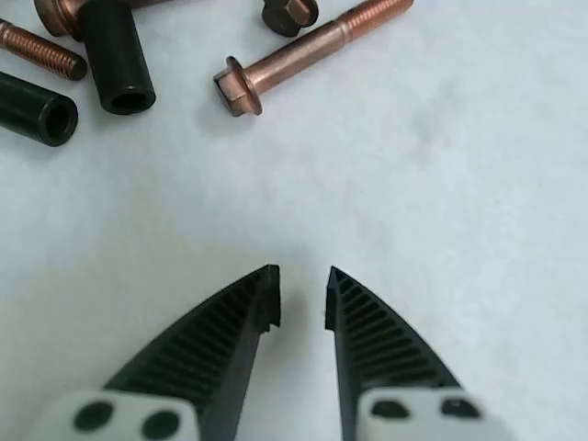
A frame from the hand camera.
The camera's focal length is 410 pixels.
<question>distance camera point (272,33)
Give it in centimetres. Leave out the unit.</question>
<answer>14.8</answer>
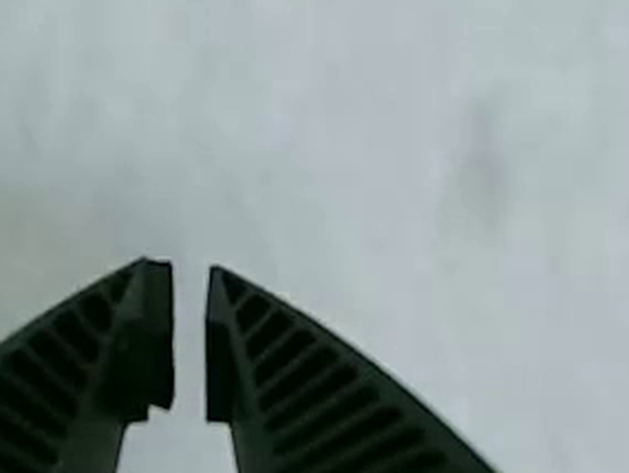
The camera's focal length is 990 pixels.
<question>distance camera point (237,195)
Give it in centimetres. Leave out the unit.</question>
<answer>15.7</answer>
